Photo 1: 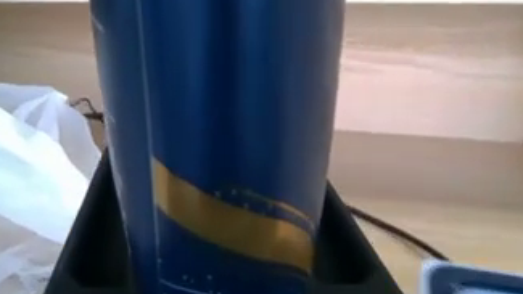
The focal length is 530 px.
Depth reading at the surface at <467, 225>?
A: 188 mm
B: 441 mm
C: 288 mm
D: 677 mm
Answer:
B
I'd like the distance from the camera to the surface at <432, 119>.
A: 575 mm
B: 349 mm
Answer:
A
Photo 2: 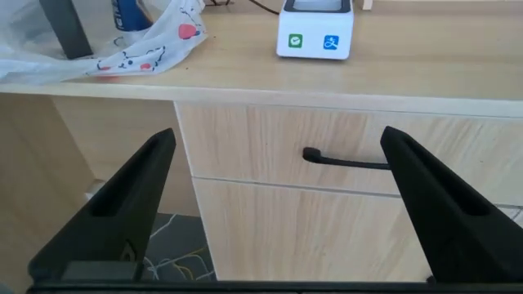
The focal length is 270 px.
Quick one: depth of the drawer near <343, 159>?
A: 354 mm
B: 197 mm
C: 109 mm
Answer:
A
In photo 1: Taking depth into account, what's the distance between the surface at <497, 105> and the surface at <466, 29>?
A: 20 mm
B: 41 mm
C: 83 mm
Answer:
C
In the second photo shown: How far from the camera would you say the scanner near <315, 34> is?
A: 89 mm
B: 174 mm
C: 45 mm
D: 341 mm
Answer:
D
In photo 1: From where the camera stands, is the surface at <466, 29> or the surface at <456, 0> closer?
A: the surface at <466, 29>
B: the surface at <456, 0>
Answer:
B
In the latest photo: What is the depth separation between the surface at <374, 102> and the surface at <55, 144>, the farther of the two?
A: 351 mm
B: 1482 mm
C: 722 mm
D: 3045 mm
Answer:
C
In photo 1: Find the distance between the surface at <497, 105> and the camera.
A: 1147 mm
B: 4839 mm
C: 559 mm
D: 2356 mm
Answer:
C
